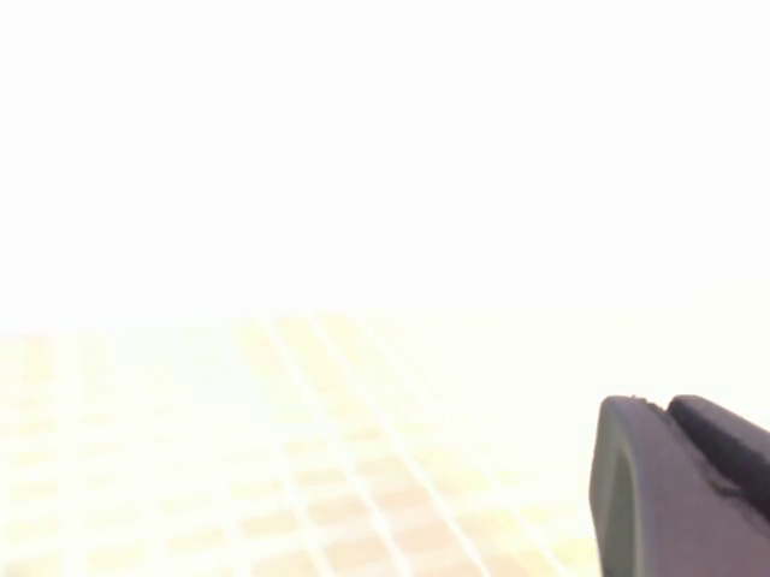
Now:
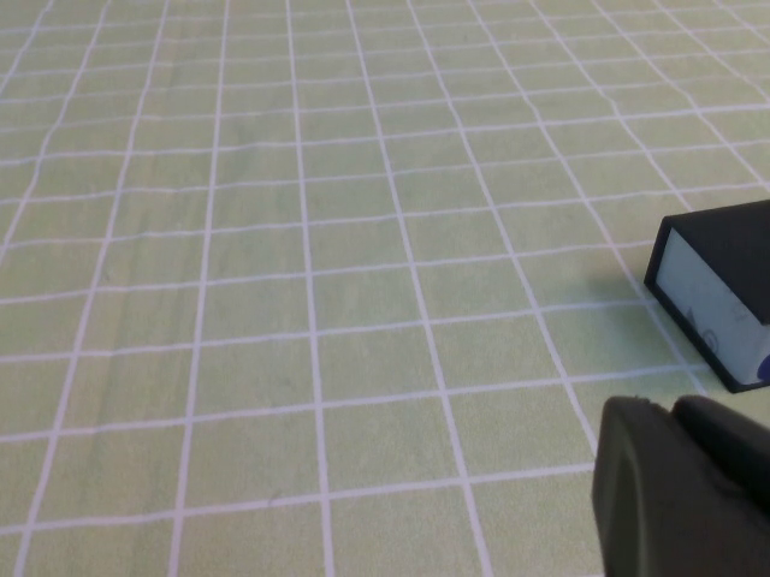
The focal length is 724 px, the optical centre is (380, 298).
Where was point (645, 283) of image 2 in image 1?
out of view
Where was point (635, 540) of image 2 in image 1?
on the gripper
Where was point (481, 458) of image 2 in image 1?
out of view
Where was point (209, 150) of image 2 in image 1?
out of view
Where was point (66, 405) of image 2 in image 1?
out of view
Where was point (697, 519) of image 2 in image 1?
on the gripper
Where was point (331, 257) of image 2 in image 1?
out of view
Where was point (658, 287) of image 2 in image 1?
out of view
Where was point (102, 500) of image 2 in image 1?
out of view
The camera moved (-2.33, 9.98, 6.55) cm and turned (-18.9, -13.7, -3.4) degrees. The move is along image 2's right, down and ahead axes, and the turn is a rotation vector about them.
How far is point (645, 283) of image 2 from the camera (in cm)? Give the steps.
Same point in image 1: out of view, so can't triangulate
Depth by eye ~ 33.6 cm
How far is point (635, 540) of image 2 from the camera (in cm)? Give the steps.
Same point in image 1: it moves with the camera, so can't triangulate
Depth by eye ~ 6.9 cm
